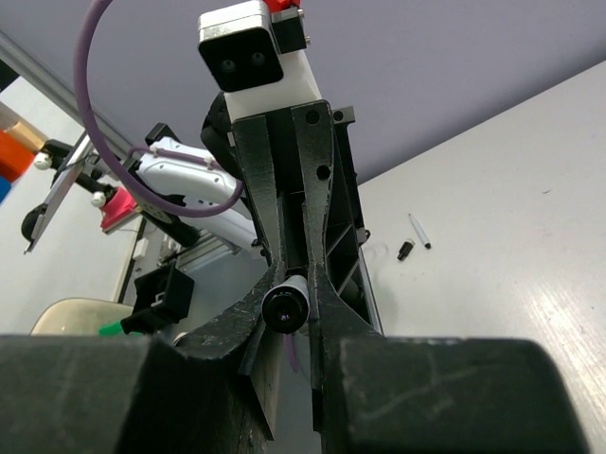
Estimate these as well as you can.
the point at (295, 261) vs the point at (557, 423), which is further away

point at (295, 261)

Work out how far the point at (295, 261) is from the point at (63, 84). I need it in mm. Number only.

611

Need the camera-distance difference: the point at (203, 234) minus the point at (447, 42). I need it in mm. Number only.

393

